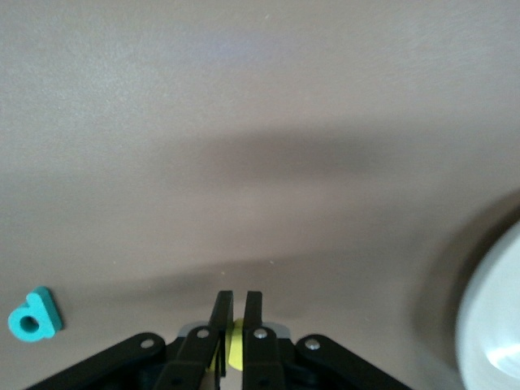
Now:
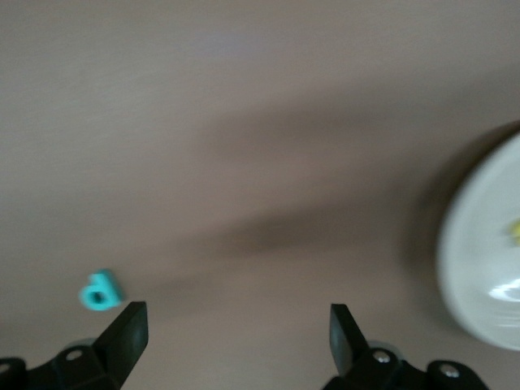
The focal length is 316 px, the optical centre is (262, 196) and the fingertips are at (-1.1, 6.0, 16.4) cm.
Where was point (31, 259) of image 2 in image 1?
out of view
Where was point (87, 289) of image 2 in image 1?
[20, 312]
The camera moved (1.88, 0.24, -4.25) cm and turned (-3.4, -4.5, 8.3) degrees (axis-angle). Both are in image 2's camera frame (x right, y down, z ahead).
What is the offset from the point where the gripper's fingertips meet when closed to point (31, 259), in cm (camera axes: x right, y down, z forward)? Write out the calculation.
Match in image 1: out of view, so can't triangulate
Estimated depth ≈ 24.3 cm
Right of the camera ≈ -18.0 cm
Down from the camera ≈ 4.9 cm
Offset = (right, down, depth) - fingertips = (-18.0, 4.9, 24.3) - (-1.1, 6.0, 16.4) = (-16.9, -1.1, 7.9) cm
Between the fingers? no
